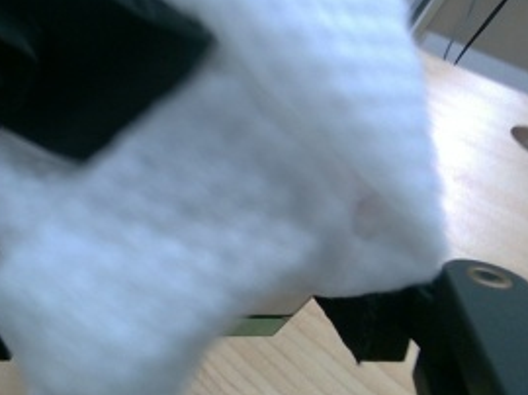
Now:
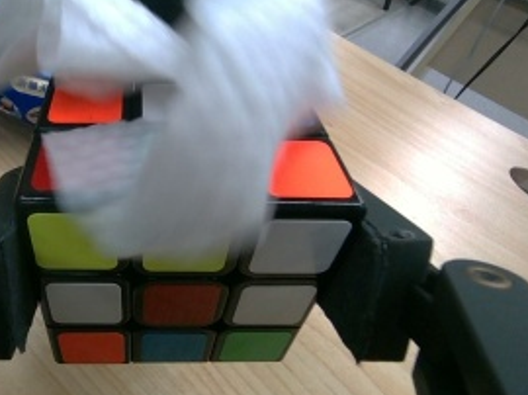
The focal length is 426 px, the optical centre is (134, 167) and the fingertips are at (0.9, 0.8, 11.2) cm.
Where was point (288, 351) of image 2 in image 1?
[280, 330]
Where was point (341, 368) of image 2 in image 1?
[343, 354]
